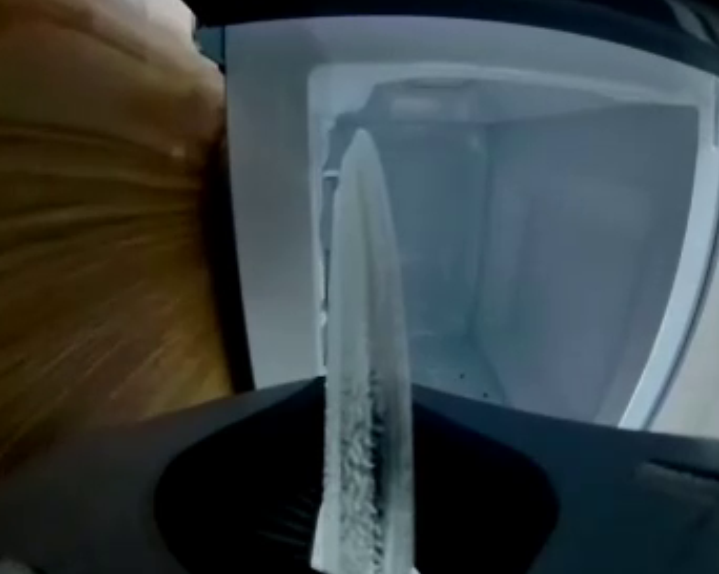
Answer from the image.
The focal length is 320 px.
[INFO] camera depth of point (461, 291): 0.35m
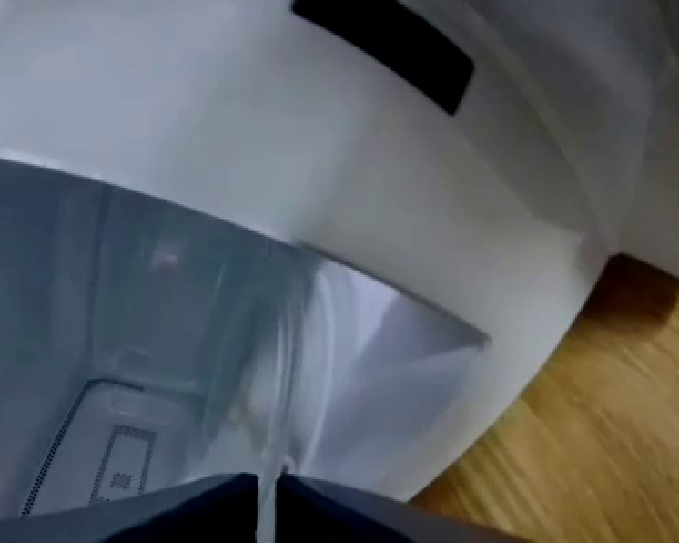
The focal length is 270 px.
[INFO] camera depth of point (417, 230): 0.04m
